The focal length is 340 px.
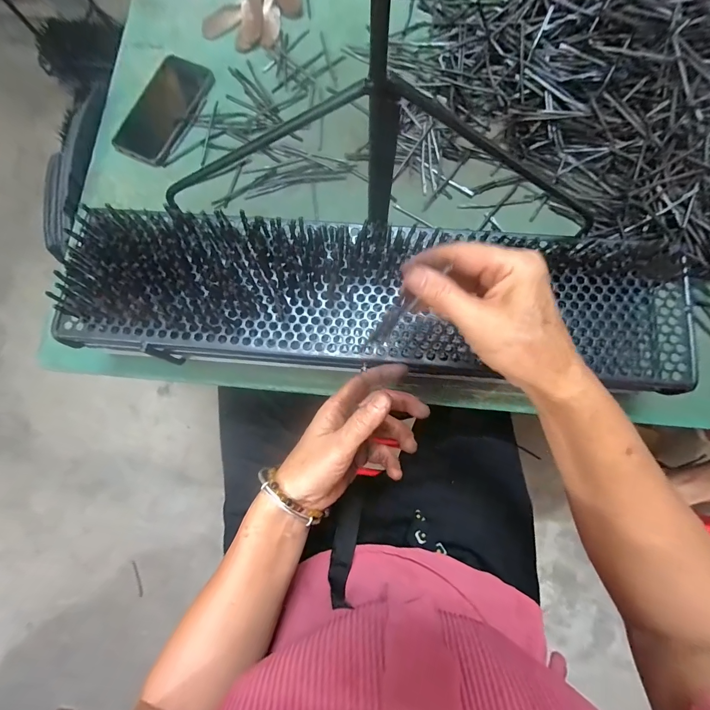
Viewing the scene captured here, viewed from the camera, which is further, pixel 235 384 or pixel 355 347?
pixel 235 384

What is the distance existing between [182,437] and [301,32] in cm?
99.6

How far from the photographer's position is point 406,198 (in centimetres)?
44.0

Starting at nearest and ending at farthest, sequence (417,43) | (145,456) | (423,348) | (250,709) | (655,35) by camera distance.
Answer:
(250,709)
(423,348)
(655,35)
(417,43)
(145,456)

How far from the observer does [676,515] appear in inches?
8.68

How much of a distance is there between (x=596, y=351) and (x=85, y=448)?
1300 mm

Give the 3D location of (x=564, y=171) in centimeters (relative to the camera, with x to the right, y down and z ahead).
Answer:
(27.1, -23.8, 43.5)

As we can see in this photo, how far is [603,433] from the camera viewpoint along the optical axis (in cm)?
20.6

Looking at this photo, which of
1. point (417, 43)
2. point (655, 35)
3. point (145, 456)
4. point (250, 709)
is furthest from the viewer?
point (145, 456)

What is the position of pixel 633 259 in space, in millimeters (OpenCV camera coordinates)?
(266, -92, 321)

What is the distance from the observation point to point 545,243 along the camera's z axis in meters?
0.317

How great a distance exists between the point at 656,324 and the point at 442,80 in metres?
0.414

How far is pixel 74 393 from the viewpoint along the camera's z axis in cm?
108.0

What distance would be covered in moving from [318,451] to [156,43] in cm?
63.6

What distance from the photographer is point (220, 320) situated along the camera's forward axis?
1.070 feet

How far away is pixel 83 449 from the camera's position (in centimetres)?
102.6

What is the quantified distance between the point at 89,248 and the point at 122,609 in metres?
1.076

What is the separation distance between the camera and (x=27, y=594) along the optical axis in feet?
3.032

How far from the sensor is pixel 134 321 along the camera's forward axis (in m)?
0.326

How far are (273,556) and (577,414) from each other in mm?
253

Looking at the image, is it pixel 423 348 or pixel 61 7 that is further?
pixel 61 7

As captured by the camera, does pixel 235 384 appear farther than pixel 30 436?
No

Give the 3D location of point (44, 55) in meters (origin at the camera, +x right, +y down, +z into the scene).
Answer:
(-0.896, -0.864, 0.970)
